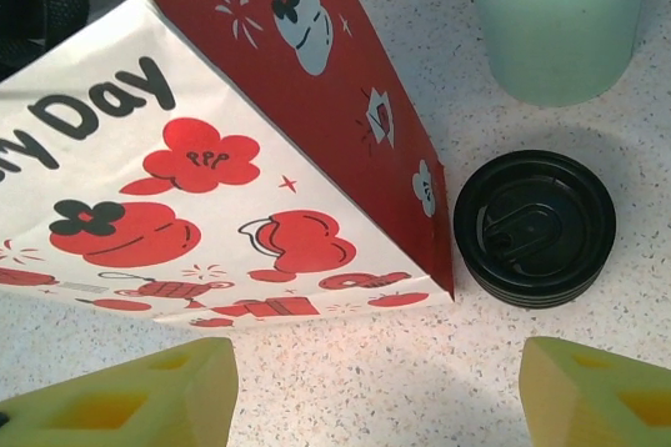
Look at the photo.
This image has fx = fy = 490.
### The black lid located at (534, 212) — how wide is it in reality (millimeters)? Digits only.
88

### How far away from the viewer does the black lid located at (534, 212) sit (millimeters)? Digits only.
299

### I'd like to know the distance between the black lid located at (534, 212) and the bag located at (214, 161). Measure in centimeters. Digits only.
20.9

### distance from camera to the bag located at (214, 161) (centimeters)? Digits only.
15.6

